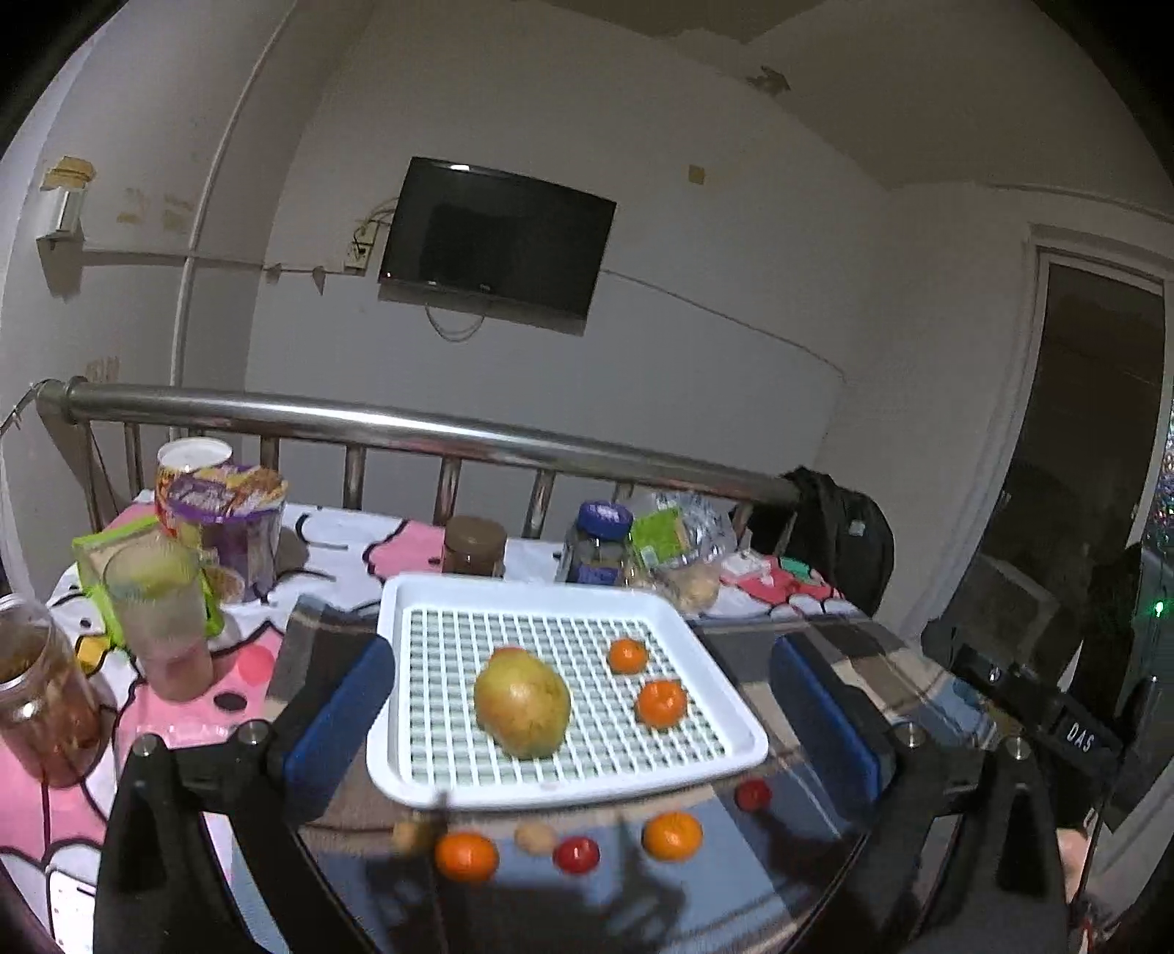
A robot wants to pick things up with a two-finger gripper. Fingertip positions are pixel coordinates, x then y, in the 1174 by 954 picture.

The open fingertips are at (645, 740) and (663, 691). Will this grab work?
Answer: Yes

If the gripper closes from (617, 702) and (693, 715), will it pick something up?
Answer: Yes

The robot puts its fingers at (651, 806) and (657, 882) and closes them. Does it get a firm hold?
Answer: No

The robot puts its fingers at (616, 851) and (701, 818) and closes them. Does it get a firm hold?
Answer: Yes

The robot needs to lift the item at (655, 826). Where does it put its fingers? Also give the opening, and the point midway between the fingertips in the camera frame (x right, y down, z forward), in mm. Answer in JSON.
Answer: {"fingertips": [[630, 845], [703, 845]], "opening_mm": 57, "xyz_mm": [62, 239, 246]}

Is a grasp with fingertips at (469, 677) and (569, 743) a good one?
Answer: Yes

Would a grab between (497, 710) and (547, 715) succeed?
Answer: No

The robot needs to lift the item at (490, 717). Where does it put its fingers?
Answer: [[467, 707], [575, 704]]

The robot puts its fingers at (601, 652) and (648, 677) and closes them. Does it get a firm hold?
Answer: Yes

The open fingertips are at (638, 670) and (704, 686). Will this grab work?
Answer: No

